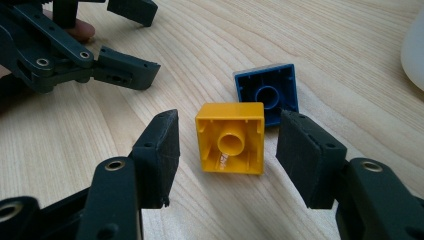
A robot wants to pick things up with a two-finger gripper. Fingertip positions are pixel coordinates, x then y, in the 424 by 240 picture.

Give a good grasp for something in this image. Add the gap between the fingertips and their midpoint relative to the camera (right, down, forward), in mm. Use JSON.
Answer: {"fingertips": [[185, 146], [283, 143]], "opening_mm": 55, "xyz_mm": [12, 14, 121]}

